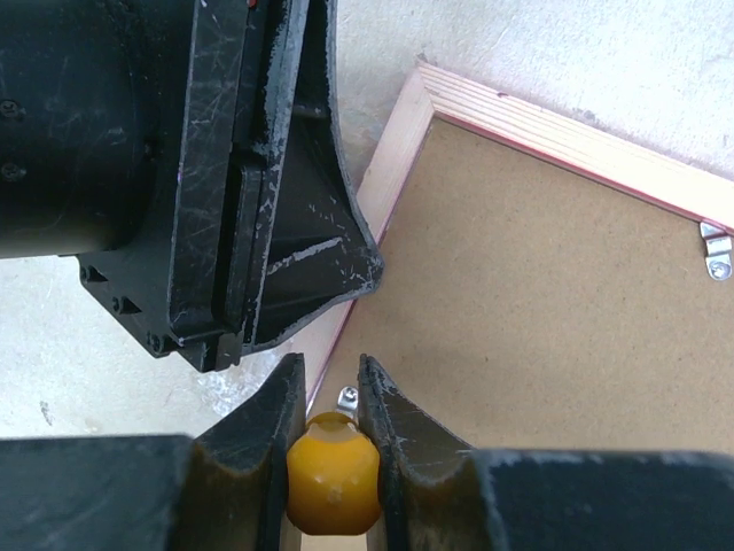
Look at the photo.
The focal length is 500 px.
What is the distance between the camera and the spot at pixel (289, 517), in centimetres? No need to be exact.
Approximately 8 cm.
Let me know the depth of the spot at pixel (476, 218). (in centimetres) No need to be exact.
Close to 19 cm.
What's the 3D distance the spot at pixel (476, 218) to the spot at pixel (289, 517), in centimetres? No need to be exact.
About 14 cm, straight-line.
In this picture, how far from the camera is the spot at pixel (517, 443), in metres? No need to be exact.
That's 0.19 m.
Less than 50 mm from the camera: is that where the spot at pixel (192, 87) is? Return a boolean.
False
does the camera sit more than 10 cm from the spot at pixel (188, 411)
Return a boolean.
True
